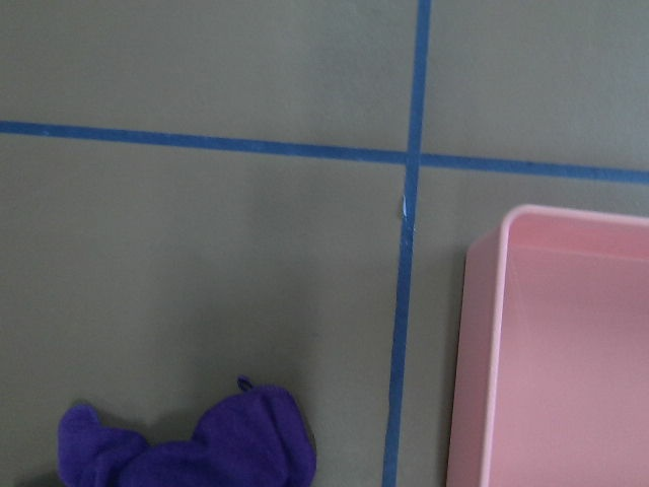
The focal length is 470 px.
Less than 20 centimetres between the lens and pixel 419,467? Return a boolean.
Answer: false
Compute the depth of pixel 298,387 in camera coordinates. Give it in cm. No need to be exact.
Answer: 35 centimetres
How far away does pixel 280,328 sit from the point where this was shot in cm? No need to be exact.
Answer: 35 centimetres
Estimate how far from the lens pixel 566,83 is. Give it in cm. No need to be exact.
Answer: 36 centimetres
